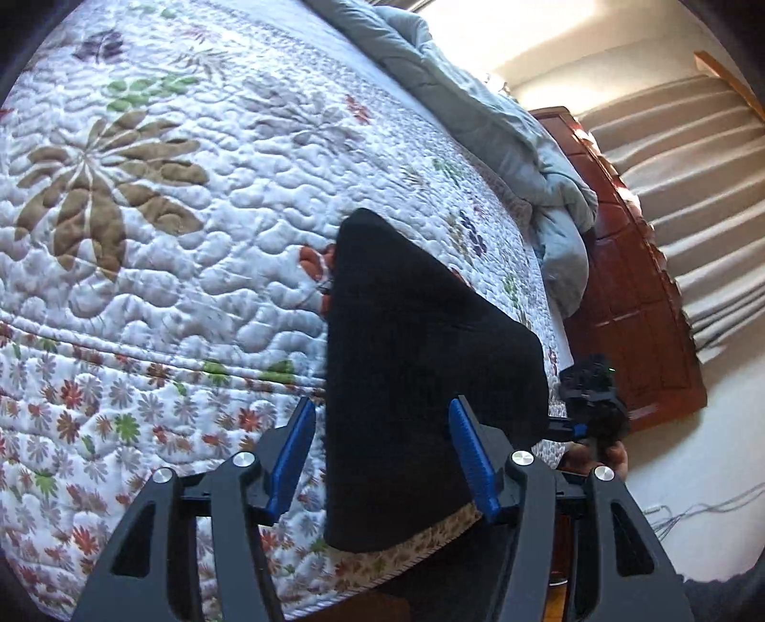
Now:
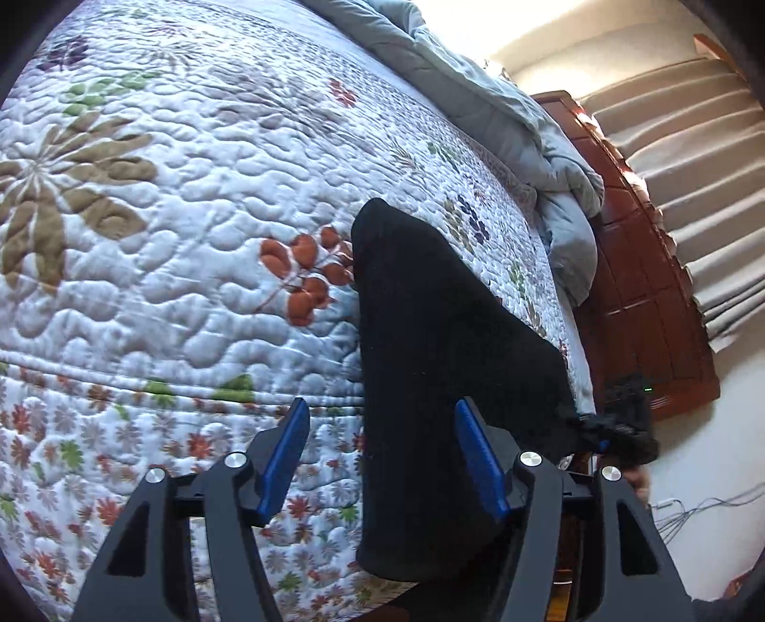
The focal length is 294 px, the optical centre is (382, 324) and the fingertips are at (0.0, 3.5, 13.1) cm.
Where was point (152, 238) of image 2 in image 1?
[208, 237]
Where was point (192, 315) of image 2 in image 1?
[245, 306]
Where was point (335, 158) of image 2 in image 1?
[356, 174]
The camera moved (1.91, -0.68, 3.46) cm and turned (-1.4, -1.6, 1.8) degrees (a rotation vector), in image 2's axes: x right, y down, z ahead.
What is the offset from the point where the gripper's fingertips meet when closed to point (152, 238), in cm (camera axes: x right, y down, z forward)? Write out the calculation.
Match in image 1: (208, 237)
Lens distortion: too large to triangulate
Estimated depth ≈ 11.3 cm
Right of the camera ≈ -12.0 cm
Down from the camera ≈ -4.5 cm
Offset = (right, down, depth) - fingertips = (-12.0, -4.5, 11.3) - (0.0, 3.5, 13.1) = (-12.0, -8.0, -1.8) cm
Between the fingers? no
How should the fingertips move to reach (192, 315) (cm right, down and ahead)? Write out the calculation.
Match in image 1: (245, 306)
Lens distortion: too large to triangulate
Estimated depth ≈ 12.4 cm
Right of the camera ≈ -9.4 cm
Down from the camera ≈ -0.5 cm
Offset = (right, down, depth) - fingertips = (-9.4, -0.5, 12.4) - (0.0, 3.5, 13.1) = (-9.4, -4.0, -0.7) cm
Between the fingers? no
